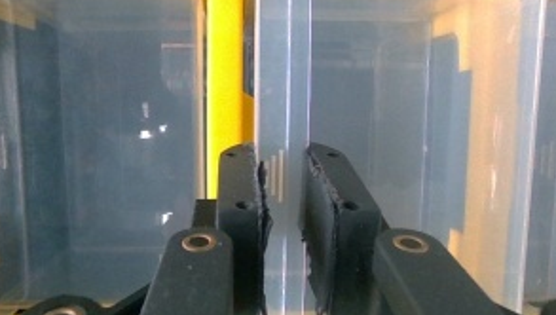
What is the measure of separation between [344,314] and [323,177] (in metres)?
0.027

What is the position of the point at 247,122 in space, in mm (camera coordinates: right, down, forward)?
(-11, -12, 139)

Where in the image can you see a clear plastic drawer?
(410, 131)

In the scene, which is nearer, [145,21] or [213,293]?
[213,293]

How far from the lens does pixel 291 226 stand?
0.092 metres

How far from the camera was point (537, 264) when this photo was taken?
141 millimetres

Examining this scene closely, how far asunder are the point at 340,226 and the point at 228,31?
8.5cm

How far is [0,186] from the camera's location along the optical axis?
0.138m

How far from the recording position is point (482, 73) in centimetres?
13.7

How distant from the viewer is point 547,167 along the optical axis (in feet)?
0.444

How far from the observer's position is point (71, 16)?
14.1 cm

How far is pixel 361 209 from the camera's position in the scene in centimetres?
7.7

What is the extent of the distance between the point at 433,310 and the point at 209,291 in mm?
31

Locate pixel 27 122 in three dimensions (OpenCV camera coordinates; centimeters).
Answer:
(-9.4, -1.3, 14.7)

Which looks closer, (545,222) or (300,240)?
(300,240)

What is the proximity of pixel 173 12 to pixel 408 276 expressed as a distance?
0.119 m

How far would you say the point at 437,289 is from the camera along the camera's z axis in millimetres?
63

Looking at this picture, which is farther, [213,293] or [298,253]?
[298,253]
